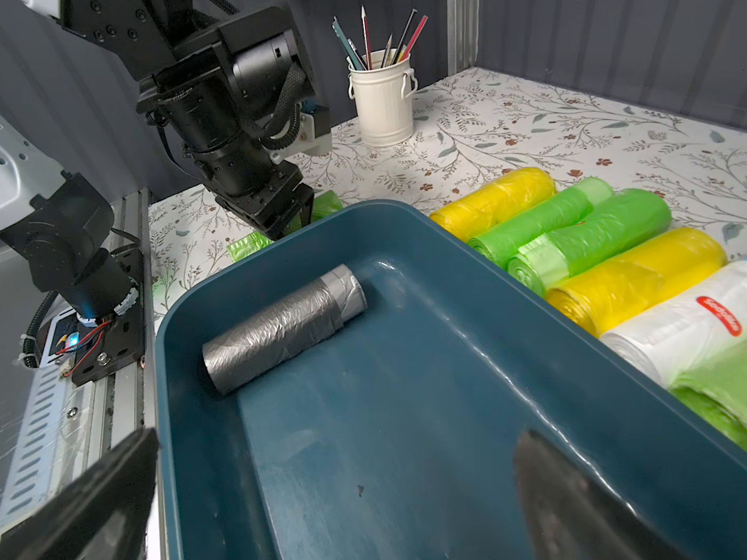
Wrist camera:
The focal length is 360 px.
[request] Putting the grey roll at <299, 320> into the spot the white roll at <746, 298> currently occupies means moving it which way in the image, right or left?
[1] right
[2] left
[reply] [1]
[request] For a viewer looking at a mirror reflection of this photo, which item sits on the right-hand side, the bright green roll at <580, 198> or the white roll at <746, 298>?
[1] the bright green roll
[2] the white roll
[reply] [1]
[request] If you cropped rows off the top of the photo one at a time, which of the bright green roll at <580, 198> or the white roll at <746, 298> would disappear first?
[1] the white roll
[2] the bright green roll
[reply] [2]
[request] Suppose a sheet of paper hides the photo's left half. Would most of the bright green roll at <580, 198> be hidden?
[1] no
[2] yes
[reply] [1]
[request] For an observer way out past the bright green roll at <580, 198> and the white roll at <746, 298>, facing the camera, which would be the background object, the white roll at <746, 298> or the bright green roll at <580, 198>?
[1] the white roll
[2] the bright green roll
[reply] [1]
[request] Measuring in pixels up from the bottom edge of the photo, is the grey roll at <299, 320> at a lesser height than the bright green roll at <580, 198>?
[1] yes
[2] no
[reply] [1]
